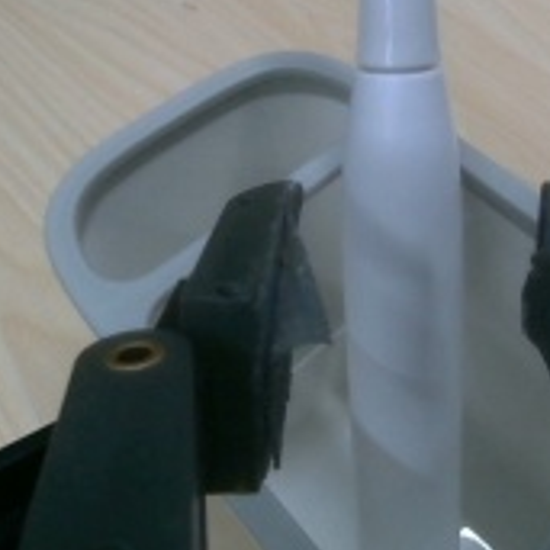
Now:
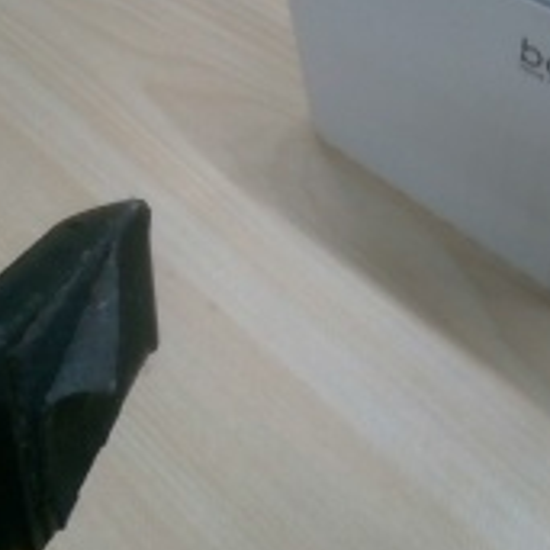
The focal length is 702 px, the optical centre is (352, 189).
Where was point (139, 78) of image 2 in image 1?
out of view
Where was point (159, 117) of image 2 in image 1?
[8, 369]
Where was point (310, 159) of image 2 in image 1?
hidden
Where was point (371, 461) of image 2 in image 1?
out of view
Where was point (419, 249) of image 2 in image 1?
out of view
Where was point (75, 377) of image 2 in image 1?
on the gripper
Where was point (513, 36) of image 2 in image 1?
out of view
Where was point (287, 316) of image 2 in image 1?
out of view
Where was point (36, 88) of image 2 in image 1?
out of view
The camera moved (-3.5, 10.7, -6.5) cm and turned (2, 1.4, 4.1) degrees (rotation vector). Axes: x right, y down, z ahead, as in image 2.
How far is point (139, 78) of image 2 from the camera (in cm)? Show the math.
Same point in image 1: out of view, so can't triangulate
Depth by eye ≈ 31.0 cm
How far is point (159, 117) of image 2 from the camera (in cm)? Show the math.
Same point in image 1: (8, 369)
Lens distortion: small
Without the rotation = (8, 369) rotated by (-2, -1.4, -4.1) degrees = (-2, 423)
Shift in y = 423 - 117 = 306 px
Pixels from centre = 423 - 189 = 234 px
Depth = (focal length × move down - pixels from centre × move ahead) / shift = (702 × 10.7 - 234 × (-6.5)) / 306 = (7511.4 - (-1521)) / 306 = 9032.4 / 306 = 29.5 cm
